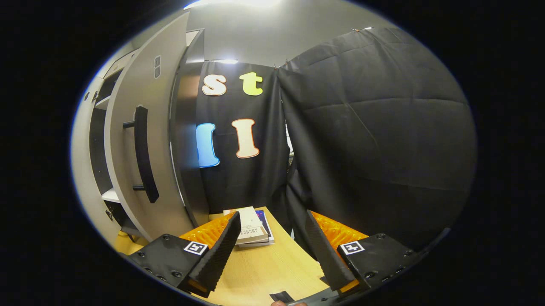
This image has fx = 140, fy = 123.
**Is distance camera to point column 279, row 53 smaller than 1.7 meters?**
Yes

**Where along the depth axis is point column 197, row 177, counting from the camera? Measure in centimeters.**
53.8

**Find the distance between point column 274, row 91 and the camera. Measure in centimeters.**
103.8

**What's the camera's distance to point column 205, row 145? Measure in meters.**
0.763

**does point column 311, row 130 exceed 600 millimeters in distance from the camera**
Yes

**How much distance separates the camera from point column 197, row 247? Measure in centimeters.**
5.9

